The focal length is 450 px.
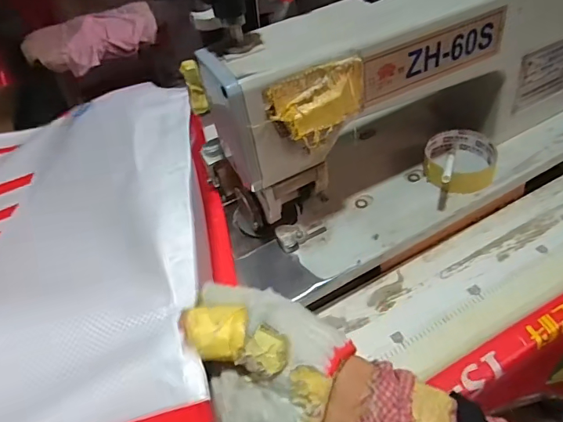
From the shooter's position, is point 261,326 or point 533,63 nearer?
point 261,326

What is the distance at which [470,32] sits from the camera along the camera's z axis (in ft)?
1.344

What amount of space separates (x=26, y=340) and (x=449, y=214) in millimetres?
392

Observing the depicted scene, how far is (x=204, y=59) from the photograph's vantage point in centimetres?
37.0

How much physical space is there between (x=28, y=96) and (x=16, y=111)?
0.104 metres

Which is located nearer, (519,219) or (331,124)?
(331,124)

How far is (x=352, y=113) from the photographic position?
398mm

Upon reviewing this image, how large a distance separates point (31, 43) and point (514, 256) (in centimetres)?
161.6

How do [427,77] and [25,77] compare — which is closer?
[427,77]

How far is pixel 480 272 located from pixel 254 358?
33.0 centimetres

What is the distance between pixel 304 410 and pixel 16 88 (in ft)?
6.336

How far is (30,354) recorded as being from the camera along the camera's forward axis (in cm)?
28.5

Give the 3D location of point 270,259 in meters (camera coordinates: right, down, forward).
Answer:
(-0.010, 0.050, 0.475)

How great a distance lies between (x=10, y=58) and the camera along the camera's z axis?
188.2 centimetres

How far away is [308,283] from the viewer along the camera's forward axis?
17.60 inches

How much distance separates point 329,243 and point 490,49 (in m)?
0.260

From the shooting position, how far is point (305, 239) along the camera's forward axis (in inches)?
18.84

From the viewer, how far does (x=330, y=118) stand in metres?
0.377

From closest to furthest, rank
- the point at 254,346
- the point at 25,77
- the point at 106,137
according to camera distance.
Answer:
1. the point at 254,346
2. the point at 106,137
3. the point at 25,77

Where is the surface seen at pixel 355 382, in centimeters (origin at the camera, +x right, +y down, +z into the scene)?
(4.3, 9.7, 25.8)

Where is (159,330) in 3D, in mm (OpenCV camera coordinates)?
(-70, 68, 270)

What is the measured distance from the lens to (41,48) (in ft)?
4.892

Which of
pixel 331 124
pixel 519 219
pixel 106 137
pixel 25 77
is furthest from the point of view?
pixel 25 77
